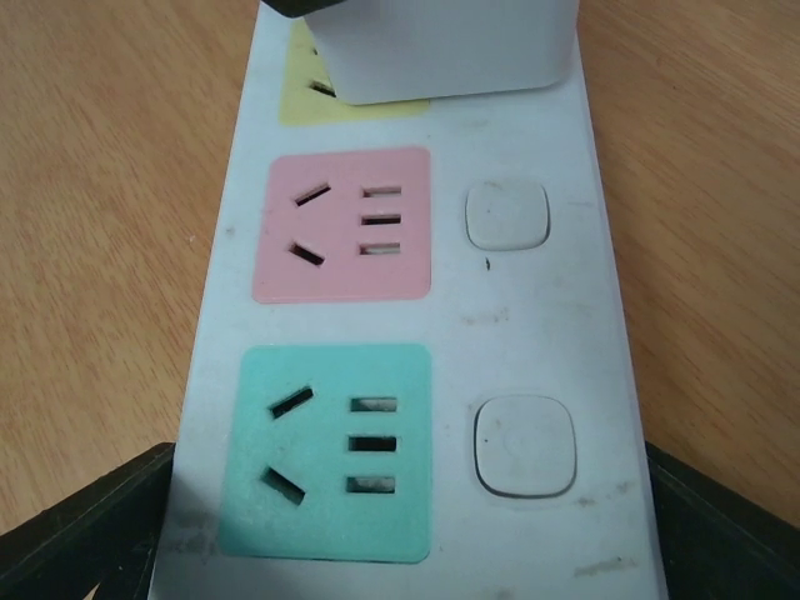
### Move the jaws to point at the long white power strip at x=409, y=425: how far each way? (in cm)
Right by 0.2 cm, then up by 2.0 cm

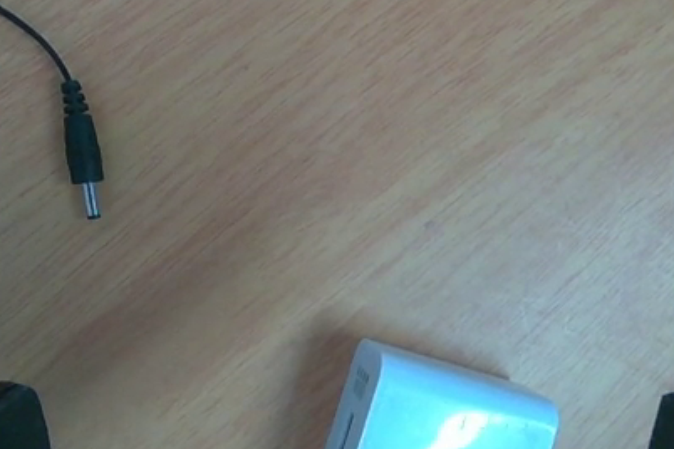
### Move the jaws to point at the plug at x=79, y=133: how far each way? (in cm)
Left by 6.9 cm, then up by 1.3 cm

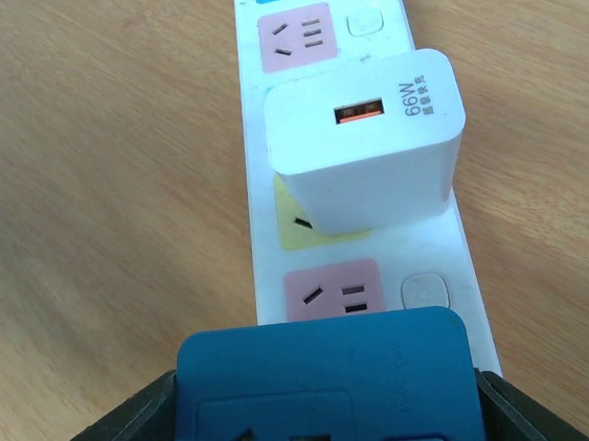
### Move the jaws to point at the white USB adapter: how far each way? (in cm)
Right by 0.8 cm, then up by 5.2 cm

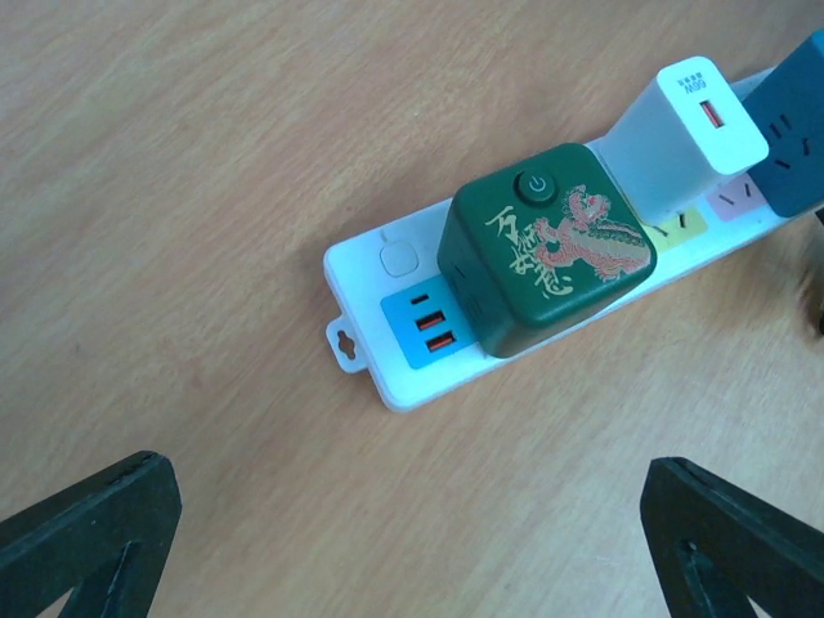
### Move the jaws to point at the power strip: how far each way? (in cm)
Right by 15.3 cm, then up by 0.4 cm

